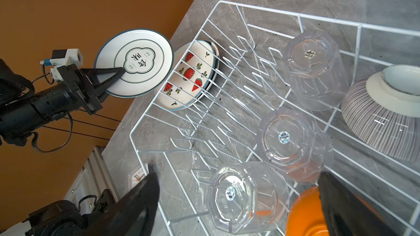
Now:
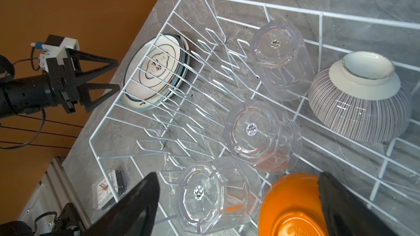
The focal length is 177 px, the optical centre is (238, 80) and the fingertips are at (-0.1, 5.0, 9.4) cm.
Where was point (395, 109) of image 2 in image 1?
out of view
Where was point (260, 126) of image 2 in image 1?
[293, 135]
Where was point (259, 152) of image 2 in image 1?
[291, 160]
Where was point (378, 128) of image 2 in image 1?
out of view
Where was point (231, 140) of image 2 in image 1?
[264, 146]
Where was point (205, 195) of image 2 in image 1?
[236, 197]
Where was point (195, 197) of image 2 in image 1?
[226, 198]
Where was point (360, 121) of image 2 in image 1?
[400, 138]
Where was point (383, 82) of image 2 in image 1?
out of view
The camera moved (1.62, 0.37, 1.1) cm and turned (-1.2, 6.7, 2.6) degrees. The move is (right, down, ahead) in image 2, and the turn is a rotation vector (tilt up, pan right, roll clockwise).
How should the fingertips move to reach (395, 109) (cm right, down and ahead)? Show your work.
Same point in image 1: out of view, so can't triangulate
Depth ≈ 18.1 cm
Right of the camera ≈ 16.1 cm
Down from the camera ≈ 2.8 cm
Offset = (right, down, depth) - fingertips = (16.1, 2.8, 18.1) - (-0.1, 5.0, 9.4) = (16.2, -2.2, 8.7) cm
Between the fingers? no
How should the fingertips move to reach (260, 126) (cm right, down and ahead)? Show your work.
Same point in image 1: (293, 135)
Lens distortion: small
Without the rotation = (293, 135) rotated by (1.2, -6.7, -2.6) degrees = (273, 127)
Parallax in x = 273 - 260 = 13 px
Pixels from centre = 273 - 238 = 35 px
Depth = (focal length · move right - pixels from centre · move ahead) / parallax = (177 · 1.62 - 35 · 1.1) / 13 = (286.74 - 38.5) / 13 = 248.24 / 13 = 19.1 cm
Right of the camera ≈ 2.4 cm
Down from the camera ≈ 4.7 cm
Offset = (right, down, depth) - fingertips = (2.4, 4.7, 19.1) - (-0.1, 5.0, 9.4) = (2.5, -0.3, 9.7) cm
Between the fingers? no
